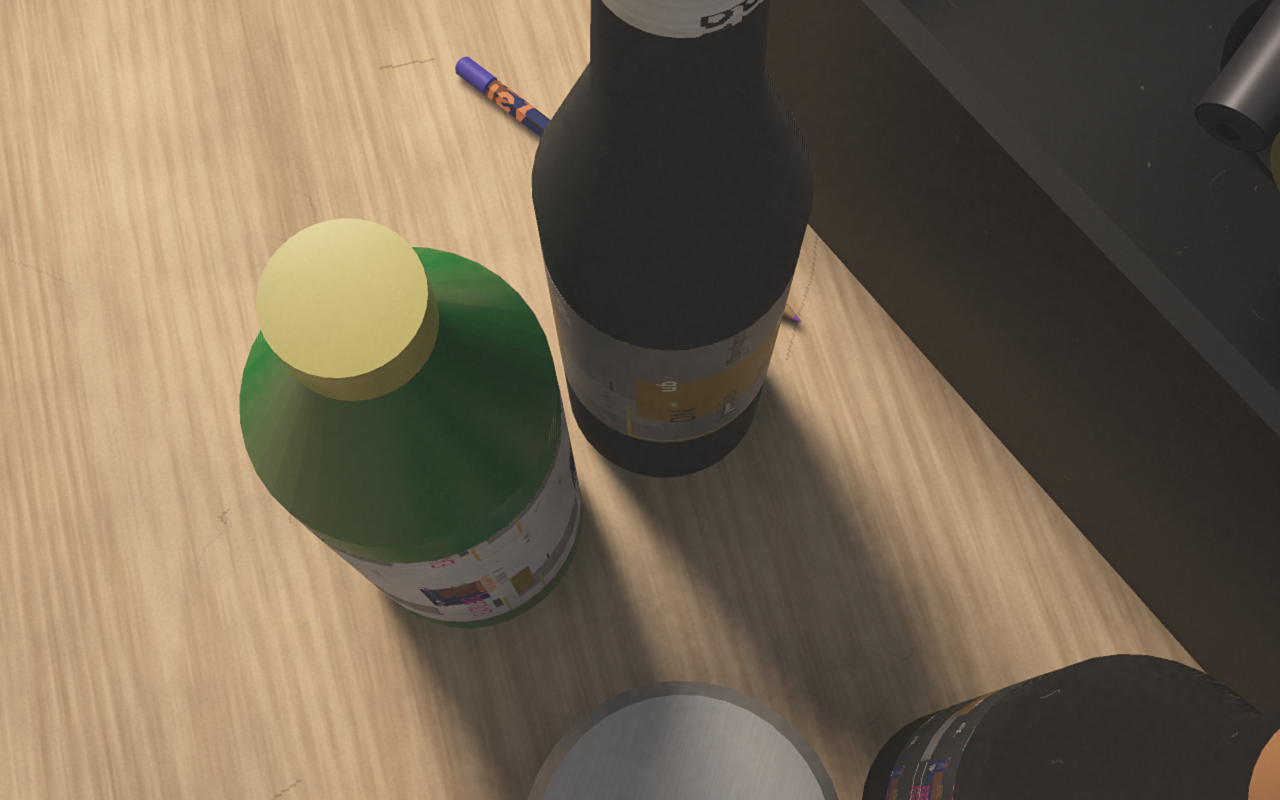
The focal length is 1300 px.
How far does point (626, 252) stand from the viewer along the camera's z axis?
25.5 centimetres

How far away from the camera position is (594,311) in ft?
0.92

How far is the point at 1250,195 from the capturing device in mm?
422

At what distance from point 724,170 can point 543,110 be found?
0.21m

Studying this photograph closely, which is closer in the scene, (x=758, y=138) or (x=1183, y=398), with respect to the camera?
(x=758, y=138)

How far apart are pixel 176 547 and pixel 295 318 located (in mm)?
194

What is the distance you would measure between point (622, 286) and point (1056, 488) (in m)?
0.18

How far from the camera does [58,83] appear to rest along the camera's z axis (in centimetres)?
44.0

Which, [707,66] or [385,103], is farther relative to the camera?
[385,103]

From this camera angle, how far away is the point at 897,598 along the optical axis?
0.39 meters

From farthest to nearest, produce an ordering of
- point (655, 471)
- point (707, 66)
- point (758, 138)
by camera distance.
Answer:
point (655, 471), point (758, 138), point (707, 66)

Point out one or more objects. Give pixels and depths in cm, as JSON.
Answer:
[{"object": "bottle", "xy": [412, 422], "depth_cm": 24.7}]

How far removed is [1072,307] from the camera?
0.32 m

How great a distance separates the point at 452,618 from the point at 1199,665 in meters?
0.22

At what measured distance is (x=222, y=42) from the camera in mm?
445

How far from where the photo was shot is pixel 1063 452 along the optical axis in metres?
0.37

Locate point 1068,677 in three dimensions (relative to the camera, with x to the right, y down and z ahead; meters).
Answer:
(0.079, 0.051, 0.239)

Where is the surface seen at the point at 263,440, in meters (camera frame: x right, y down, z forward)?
(-0.077, 0.008, 0.265)
